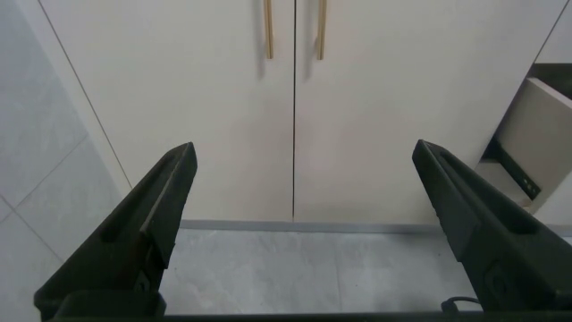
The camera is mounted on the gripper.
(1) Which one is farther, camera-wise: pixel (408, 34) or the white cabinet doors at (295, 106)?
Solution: The white cabinet doors at (295, 106)
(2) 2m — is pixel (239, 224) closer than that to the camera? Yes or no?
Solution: Yes
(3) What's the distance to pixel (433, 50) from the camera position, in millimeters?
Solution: Approximately 444mm
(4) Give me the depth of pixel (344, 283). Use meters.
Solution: Approximately 0.737m
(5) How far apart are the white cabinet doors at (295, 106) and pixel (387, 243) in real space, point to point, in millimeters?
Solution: Approximately 508mm
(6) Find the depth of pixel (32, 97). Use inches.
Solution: Approximately 17.7in
